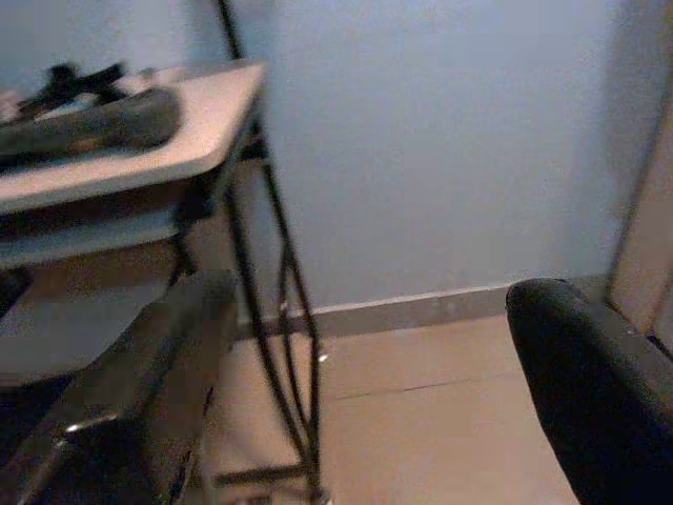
I want to know how far pixel x=184, y=322 is from the camera. Use centimetres. Just the number. 7.3
I want to know how far pixel x=319, y=379 is from the camera. Use centimetres. Just the number. 99.0
I want to know how far pixel x=590, y=240 is from the camera. Use centimetres. Just the number. 97.1
